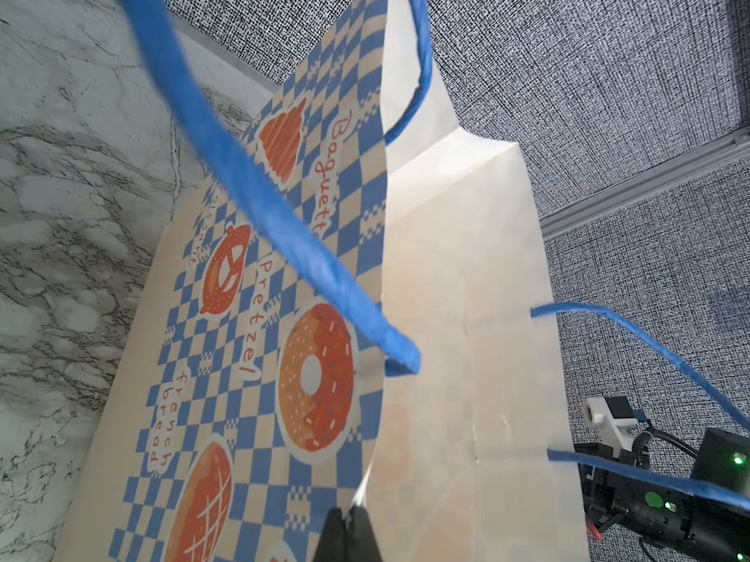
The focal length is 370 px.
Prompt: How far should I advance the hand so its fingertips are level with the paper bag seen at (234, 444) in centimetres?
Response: around 3.0 cm

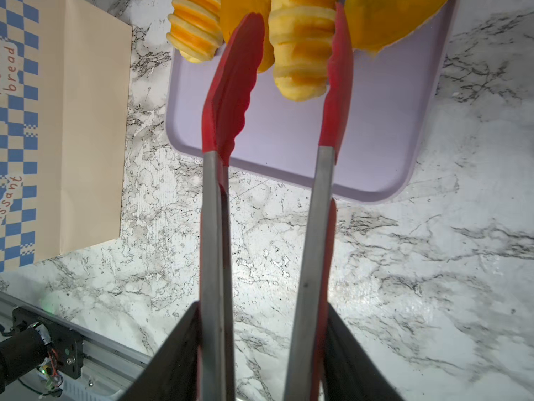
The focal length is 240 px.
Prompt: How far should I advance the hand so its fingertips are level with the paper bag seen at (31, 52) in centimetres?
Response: around 19.3 cm

